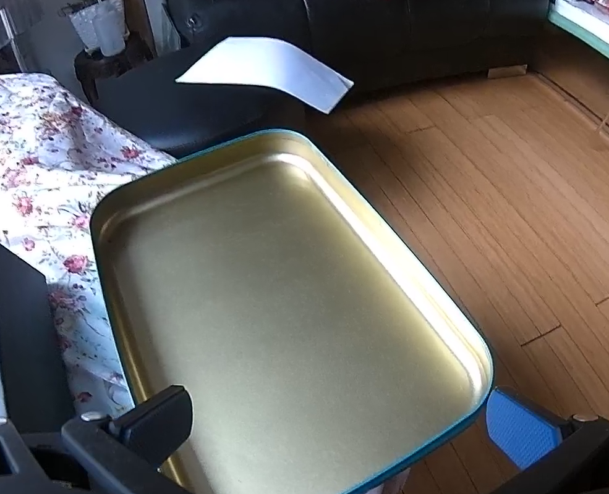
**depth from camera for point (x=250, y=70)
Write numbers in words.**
Seventy centimetres

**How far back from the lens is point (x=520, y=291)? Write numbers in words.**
Seventy-two centimetres

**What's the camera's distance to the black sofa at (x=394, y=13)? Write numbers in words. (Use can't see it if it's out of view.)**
Ninety centimetres

